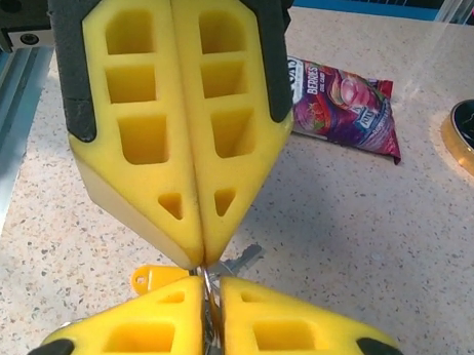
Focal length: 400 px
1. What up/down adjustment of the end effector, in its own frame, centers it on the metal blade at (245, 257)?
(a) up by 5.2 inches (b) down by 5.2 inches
b
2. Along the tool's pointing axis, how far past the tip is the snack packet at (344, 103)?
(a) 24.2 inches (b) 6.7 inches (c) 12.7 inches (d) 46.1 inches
c
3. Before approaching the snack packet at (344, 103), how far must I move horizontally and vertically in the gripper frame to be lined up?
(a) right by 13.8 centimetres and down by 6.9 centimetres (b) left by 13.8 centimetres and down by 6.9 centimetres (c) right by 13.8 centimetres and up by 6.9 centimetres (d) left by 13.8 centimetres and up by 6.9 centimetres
a
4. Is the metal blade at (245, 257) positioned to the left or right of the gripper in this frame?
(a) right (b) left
a
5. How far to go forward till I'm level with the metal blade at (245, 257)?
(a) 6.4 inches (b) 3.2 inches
a
